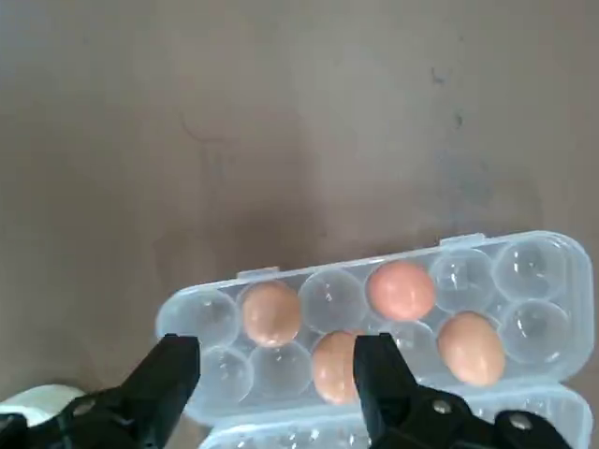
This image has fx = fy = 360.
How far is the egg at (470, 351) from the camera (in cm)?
25.4
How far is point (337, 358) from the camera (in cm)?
25.7
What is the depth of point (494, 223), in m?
0.28
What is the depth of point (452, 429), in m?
0.08
